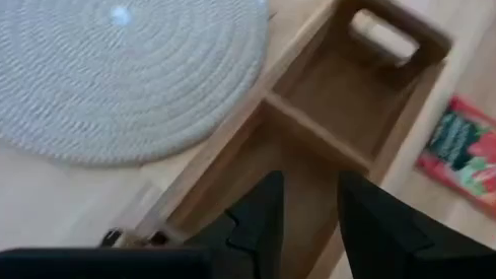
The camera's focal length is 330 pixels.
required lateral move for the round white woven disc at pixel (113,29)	left
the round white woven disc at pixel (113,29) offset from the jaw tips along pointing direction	12.2 centimeters
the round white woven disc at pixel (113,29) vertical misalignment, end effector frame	4.3 centimeters up
